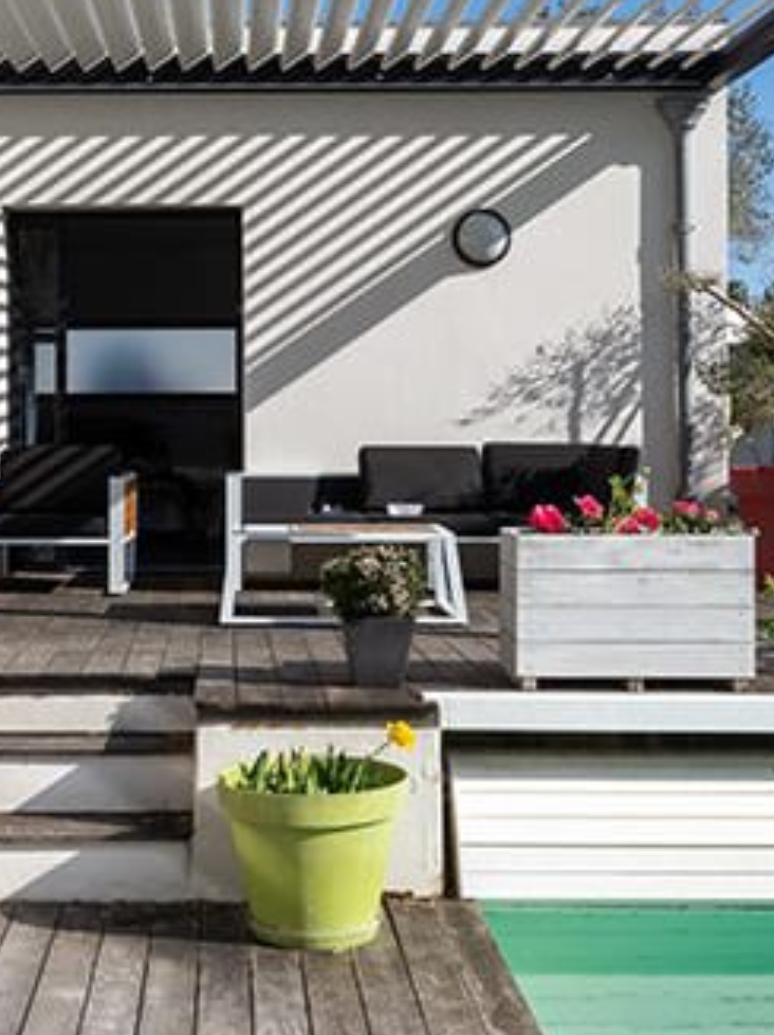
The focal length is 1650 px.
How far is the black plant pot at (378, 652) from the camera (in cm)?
502.0
